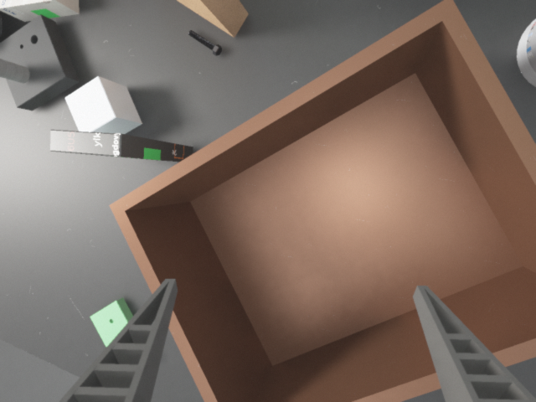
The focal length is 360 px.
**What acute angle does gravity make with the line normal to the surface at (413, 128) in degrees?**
0

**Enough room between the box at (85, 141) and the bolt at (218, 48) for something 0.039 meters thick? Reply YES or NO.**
YES

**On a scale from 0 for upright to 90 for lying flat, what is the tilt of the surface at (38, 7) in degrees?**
1

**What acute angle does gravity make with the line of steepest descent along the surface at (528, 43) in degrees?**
1

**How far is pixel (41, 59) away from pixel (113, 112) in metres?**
0.109

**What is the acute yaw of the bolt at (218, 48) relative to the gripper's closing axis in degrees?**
33

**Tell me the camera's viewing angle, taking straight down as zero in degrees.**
15

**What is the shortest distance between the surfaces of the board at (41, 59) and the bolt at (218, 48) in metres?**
0.121

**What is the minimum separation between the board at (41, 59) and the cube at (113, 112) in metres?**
0.030

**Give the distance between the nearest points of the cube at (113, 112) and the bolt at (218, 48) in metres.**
0.076

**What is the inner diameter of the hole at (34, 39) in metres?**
0.008

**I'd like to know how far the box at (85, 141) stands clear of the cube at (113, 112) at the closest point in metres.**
0.015

